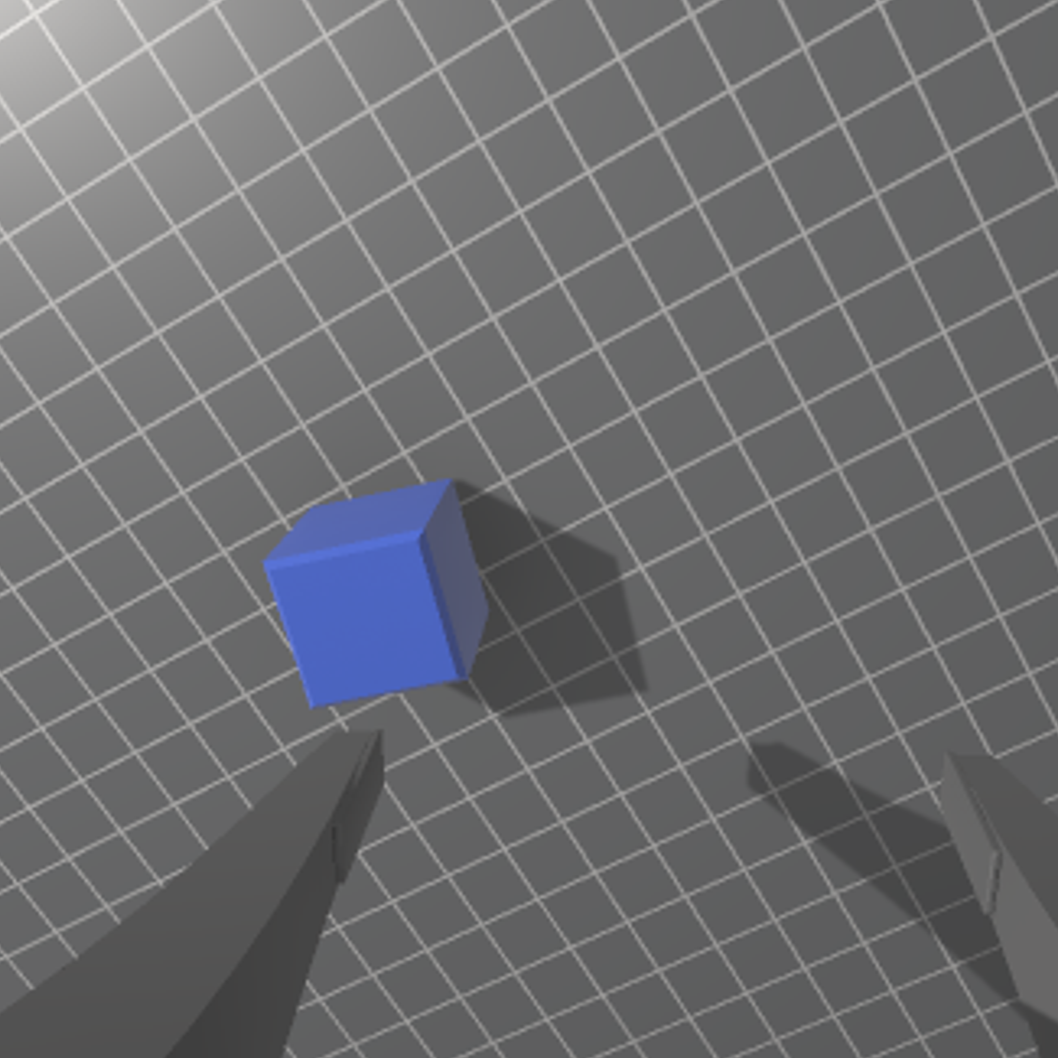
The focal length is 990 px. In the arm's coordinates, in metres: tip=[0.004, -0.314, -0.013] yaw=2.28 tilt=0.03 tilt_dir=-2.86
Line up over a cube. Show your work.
Cube: pixel (379, 594)
Spot straight below the gripper: (652, 596)
Offset right in the picture: about -0.054 m
Offset up in the picture: about 0.015 m
Picture right, in the arm's axes = (cos(yaw), sin(yaw)) = (cos(2.28), sin(2.28)) = (-0.651, 0.759)
Picture up, in the arm's axes = (-sin(yaw), cos(yaw)) = (-0.759, -0.651)
Move = offset right * picture right + offset up * picture up = -0.054 * (-0.651, 0.759) + 0.015 * (-0.759, -0.651) = (0.024, -0.051) m
Target = tip + move = (0.004, -0.314) + (0.024, -0.051) = (0.028, -0.365) m
Distance to move = sqrt(0.024^2 + (-0.051)^2) = 0.056 m
Lined up before moving (within 0.02 m)? 0.056 >= 0.02, so no
